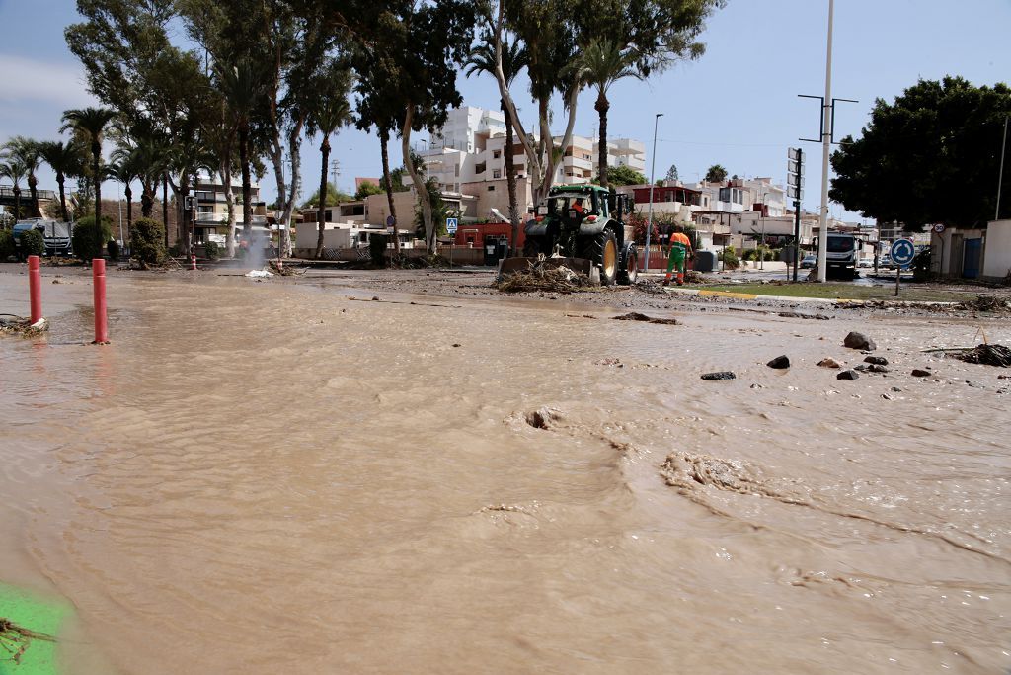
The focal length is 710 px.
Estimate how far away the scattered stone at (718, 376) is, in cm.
619.1
